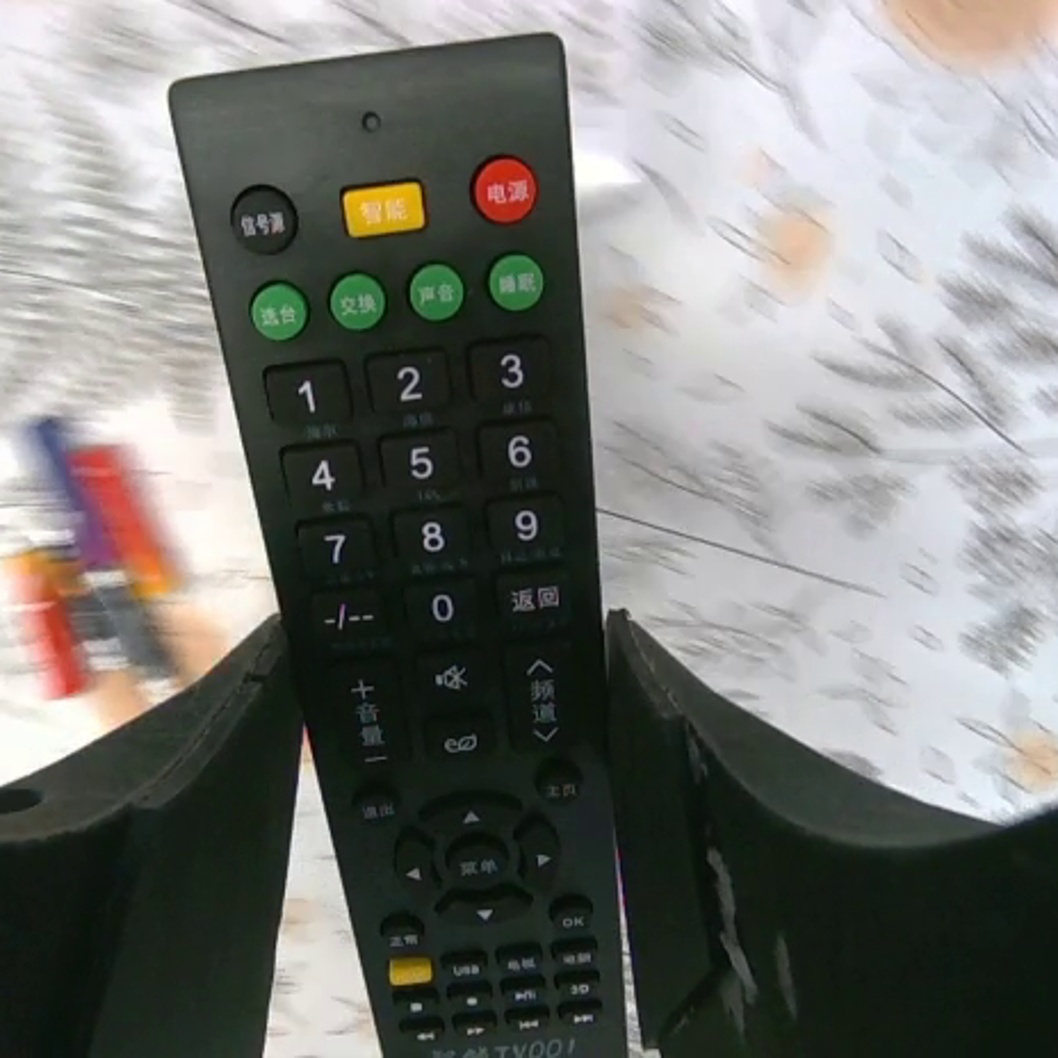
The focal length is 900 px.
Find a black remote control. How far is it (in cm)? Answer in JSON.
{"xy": [384, 197], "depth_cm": 10.4}
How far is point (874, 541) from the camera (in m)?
0.218
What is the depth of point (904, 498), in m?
0.215
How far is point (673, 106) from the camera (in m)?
0.206
